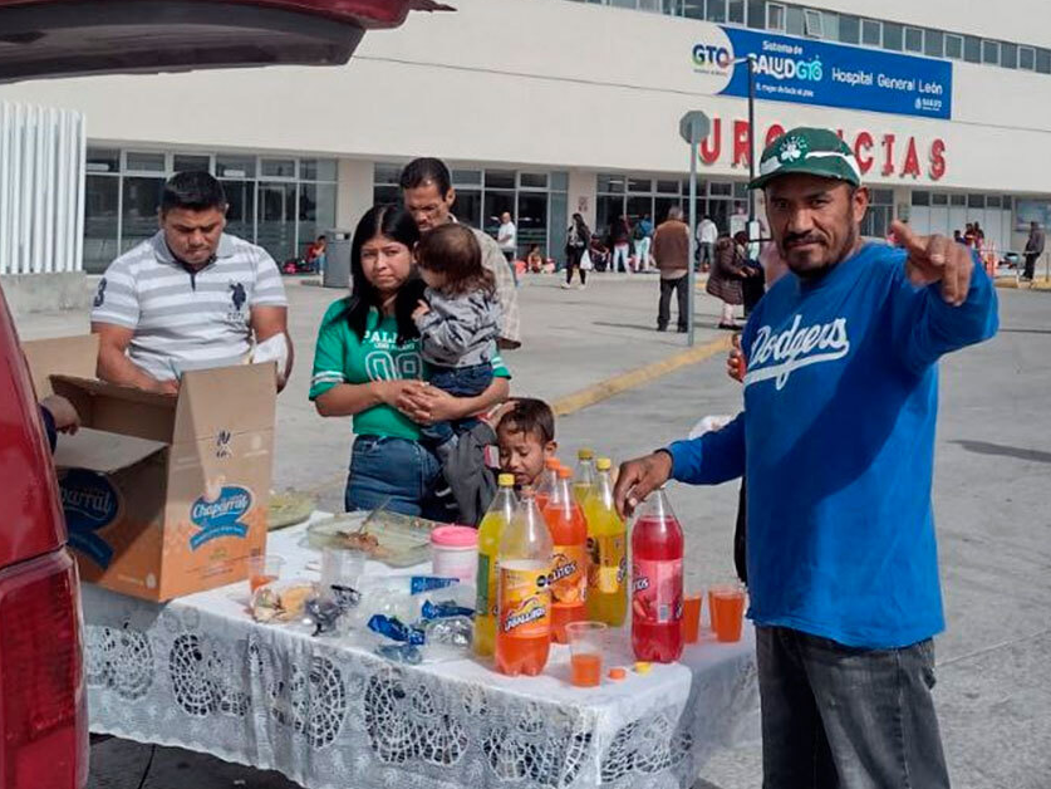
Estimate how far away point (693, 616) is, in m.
3.18
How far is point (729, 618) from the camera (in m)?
3.19
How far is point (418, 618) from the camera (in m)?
3.09
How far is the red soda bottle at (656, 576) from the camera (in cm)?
294.7
